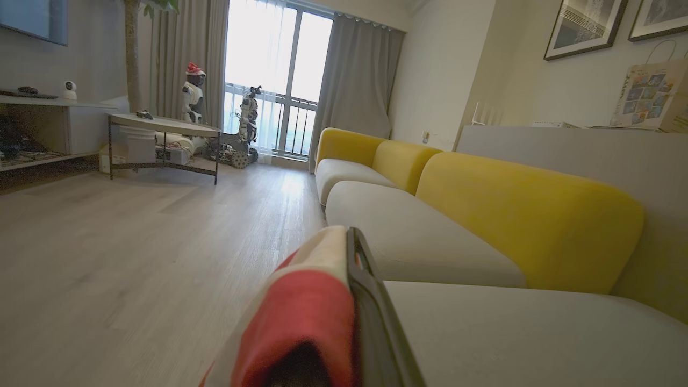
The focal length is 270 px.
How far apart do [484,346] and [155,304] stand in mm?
972

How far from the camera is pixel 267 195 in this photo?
2.341 meters

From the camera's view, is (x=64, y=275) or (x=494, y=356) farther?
(x=64, y=275)

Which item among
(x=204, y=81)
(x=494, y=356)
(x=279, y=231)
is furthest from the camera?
(x=204, y=81)

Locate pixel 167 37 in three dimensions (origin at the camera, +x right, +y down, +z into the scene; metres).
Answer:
(-2.071, -1.836, 3.098)

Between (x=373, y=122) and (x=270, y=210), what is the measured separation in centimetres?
237.9

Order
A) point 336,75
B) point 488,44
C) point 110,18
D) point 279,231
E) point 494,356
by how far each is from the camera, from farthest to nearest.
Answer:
point 336,75
point 110,18
point 488,44
point 279,231
point 494,356

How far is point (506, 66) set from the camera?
2064 mm

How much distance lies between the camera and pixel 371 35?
368.8 cm

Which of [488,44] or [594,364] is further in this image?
[488,44]

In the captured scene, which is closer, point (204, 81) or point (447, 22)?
point (447, 22)

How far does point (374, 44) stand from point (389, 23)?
36.1 centimetres

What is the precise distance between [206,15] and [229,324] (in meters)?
3.718

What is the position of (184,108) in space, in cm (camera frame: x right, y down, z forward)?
(-174.0, -92.6, 292.4)

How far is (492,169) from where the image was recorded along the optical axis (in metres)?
1.205

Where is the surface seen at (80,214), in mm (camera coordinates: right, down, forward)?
(-1383, 114, 1369)

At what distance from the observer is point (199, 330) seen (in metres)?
0.808

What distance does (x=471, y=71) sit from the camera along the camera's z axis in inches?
82.38

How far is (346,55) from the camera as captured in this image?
3704 millimetres

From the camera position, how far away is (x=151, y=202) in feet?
5.609

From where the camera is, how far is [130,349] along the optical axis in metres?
0.704

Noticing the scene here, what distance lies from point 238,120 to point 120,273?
115.83 inches

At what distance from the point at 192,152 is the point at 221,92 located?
0.920 meters
